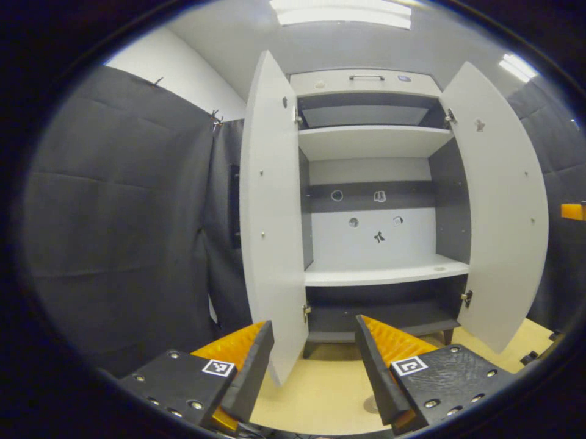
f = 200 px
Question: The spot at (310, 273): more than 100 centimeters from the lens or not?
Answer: no

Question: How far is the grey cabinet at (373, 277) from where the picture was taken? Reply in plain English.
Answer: From the viewpoint of this photo, the grey cabinet at (373, 277) is 46.7 centimeters away.

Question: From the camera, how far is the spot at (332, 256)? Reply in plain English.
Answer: Seen from the camera, the spot at (332, 256) lies at a depth of 75.8 centimeters.

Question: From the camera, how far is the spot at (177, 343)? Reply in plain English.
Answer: From the viewpoint of this photo, the spot at (177, 343) is 66.6 centimeters away.

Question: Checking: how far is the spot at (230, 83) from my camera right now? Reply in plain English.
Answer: In this image, the depth of the spot at (230, 83) is roughly 196.2 centimeters.

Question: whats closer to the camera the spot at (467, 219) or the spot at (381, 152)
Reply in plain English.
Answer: In the comparison between the spot at (467, 219) and the spot at (381, 152), the closer to the camera is the spot at (467, 219).

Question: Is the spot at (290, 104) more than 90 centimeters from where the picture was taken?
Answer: no

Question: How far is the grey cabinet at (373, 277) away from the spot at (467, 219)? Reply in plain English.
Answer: Measured in 3D, the distance from the grey cabinet at (373, 277) to the spot at (467, 219) is 34.0 centimeters.

